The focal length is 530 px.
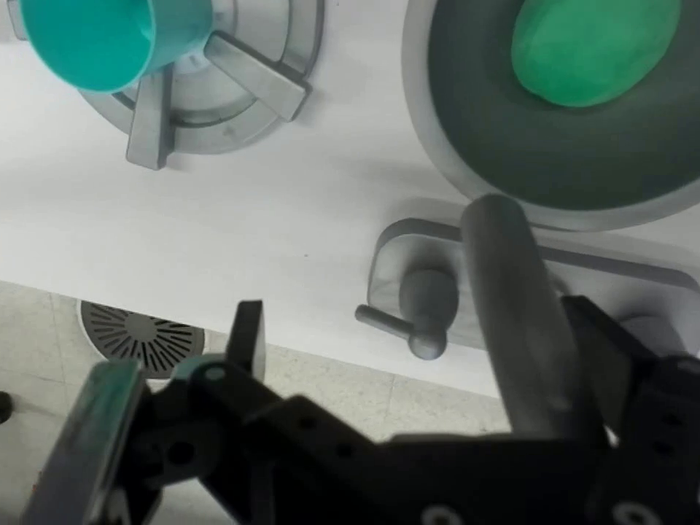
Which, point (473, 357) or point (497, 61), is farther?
point (473, 357)

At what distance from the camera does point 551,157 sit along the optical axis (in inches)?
10.50

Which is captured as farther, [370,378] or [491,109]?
[370,378]

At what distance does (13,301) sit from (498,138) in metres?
1.28

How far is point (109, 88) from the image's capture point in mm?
196

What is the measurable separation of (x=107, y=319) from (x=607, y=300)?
102.2cm

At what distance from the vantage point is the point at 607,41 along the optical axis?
0.25 m

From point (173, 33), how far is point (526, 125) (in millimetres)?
167

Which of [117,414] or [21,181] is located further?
[21,181]

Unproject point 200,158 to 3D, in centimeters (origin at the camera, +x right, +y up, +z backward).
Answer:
(-8.3, 5.8, -29.4)

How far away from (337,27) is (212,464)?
0.21 m

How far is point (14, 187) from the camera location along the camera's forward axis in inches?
12.66

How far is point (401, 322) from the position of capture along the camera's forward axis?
0.26 meters

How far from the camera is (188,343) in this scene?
106.7 centimetres

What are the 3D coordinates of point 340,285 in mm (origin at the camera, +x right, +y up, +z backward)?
(-6, -14, -318)

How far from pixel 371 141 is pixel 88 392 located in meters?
0.20

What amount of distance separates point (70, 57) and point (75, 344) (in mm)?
1198

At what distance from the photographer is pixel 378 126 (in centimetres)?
27.2

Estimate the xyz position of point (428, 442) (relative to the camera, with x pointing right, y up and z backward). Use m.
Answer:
(0.014, -0.032, -0.095)

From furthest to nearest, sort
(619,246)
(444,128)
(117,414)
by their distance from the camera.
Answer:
(619,246), (444,128), (117,414)

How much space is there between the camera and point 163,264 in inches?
12.99

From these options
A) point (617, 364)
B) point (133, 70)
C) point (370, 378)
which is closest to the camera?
point (617, 364)

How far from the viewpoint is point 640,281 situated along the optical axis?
0.28m
